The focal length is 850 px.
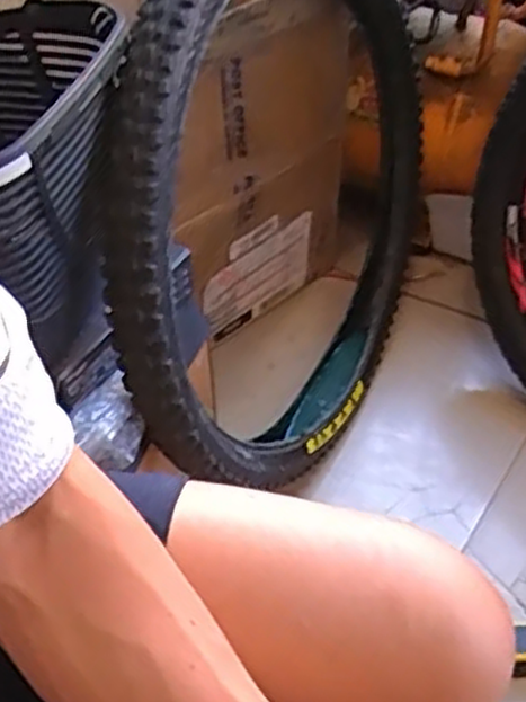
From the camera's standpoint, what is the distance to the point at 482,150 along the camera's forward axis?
4.002 ft

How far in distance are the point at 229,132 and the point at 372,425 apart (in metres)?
0.455

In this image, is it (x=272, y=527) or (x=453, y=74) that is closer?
(x=272, y=527)

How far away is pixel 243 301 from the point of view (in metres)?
1.296

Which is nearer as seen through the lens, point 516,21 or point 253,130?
point 253,130

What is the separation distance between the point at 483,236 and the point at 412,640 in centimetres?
92.2

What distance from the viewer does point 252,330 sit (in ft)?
4.373

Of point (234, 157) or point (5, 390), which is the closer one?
point (5, 390)

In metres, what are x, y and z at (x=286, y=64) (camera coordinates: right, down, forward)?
(0.028, -0.358, 1.098)

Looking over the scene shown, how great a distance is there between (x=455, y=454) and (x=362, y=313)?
25.8 centimetres

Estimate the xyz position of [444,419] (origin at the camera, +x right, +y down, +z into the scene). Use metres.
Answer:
(0.259, 0.100, 1.246)

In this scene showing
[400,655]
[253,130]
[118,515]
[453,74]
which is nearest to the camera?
[118,515]

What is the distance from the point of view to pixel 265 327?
1.338 m

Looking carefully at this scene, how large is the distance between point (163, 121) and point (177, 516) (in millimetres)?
426

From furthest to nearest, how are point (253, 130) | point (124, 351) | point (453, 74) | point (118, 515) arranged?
point (453, 74)
point (253, 130)
point (124, 351)
point (118, 515)

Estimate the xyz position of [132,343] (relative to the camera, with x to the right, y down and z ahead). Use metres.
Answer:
(-0.120, -0.007, 0.778)

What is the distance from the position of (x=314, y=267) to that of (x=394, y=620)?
102.9 centimetres

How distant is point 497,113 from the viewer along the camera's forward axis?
48.97 inches

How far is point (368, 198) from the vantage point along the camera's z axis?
155.8 centimetres

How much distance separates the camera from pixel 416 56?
4.124 ft

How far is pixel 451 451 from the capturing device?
3.958ft

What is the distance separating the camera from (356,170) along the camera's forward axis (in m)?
1.407

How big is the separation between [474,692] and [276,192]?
2.948 feet
